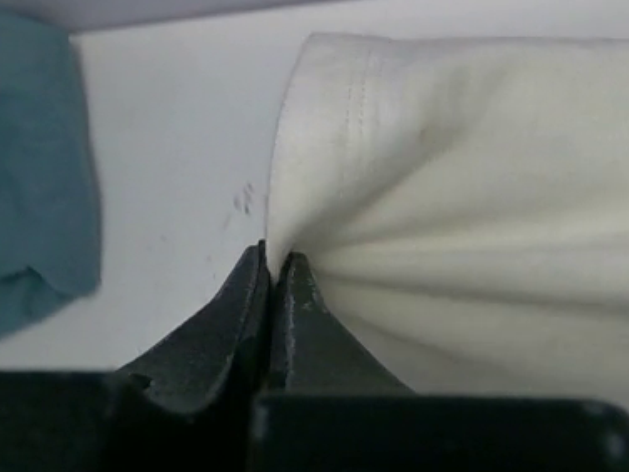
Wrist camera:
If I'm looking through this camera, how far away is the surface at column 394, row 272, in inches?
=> About 6.7 in from the camera.
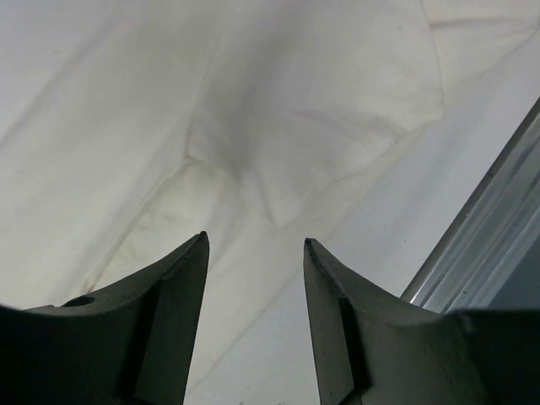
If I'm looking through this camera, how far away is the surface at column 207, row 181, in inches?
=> About 9.4 in from the camera.
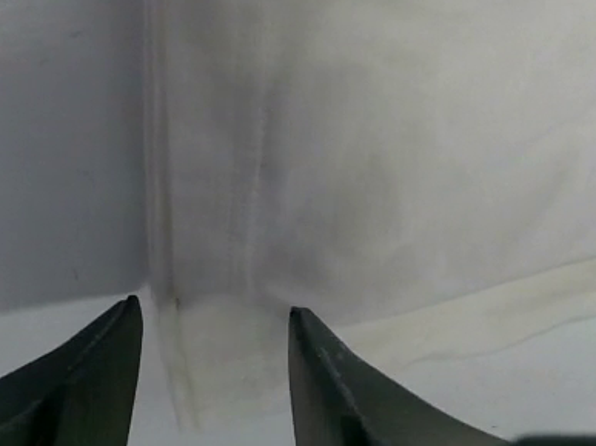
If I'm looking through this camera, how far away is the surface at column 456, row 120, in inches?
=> About 6.2 in from the camera.
